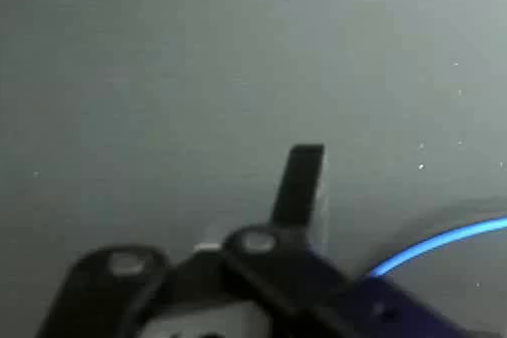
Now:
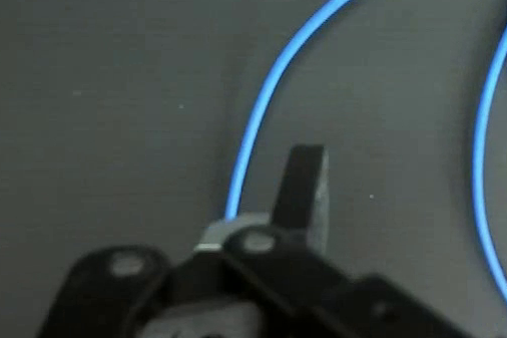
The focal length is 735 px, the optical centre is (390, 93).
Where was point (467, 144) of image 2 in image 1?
out of view
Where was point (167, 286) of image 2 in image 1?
on the gripper
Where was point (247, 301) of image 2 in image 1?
on the gripper
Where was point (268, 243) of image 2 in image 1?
on the gripper
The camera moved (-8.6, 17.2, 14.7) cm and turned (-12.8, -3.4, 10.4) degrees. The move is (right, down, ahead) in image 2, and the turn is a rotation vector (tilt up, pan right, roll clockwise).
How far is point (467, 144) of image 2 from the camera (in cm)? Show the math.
Match in image 1: out of view, so can't triangulate
Depth ≈ 39.6 cm
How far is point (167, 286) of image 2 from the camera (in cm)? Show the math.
Match in image 1: it moves with the camera, so can't triangulate
Depth ≈ 10.8 cm
